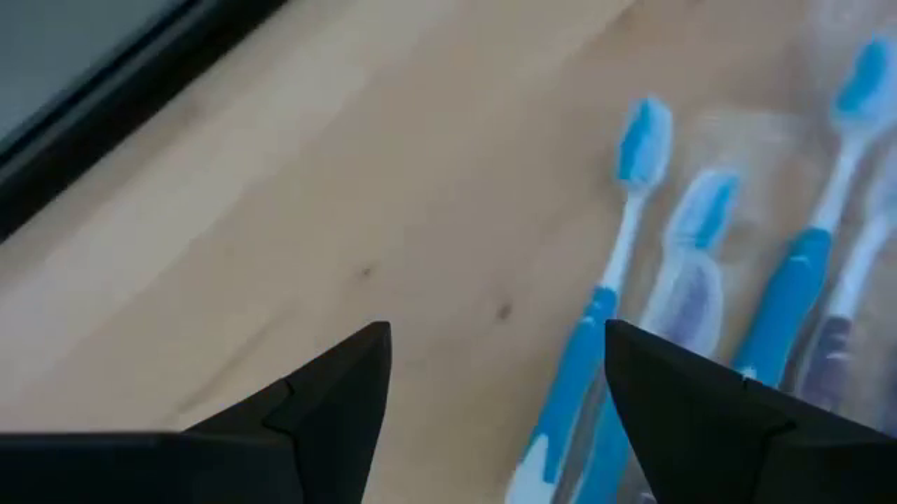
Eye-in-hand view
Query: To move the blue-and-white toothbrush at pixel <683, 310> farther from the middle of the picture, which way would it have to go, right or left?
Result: right
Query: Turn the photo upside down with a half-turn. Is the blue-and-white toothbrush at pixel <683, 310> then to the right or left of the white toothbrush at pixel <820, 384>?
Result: right
